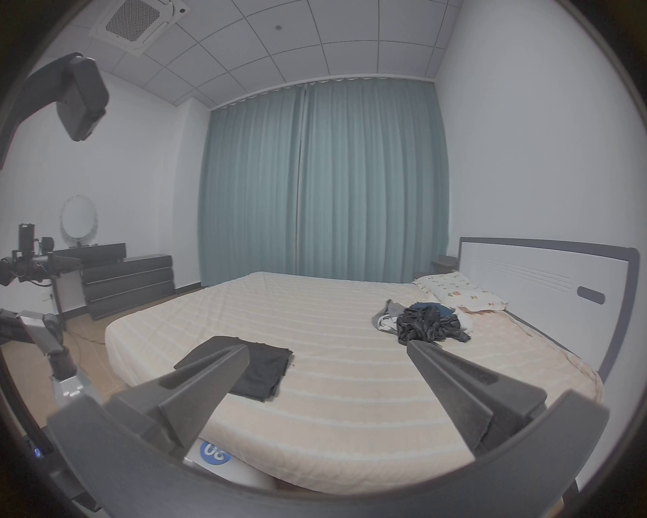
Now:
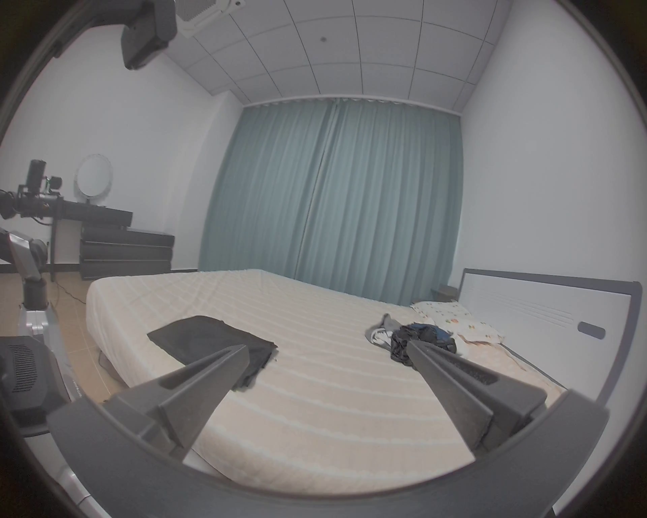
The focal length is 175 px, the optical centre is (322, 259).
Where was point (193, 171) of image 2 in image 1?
[175, 187]
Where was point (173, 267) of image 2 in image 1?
[177, 286]
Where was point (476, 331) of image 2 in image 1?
[479, 300]
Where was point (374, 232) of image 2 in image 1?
[366, 214]
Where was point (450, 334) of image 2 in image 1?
[452, 310]
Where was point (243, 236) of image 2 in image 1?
[238, 241]
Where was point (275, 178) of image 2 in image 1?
[258, 178]
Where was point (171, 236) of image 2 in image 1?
[168, 256]
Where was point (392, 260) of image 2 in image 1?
[387, 239]
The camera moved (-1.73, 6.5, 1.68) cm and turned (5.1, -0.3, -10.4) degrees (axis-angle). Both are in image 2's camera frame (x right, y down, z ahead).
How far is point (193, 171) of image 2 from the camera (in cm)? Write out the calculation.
In image 1: (175, 187)
Lens distortion: too large to triangulate
Depth ≈ 186.1 cm
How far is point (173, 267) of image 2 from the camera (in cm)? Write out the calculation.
In image 1: (177, 286)
Lens distortion: too large to triangulate
Depth ≈ 191.8 cm
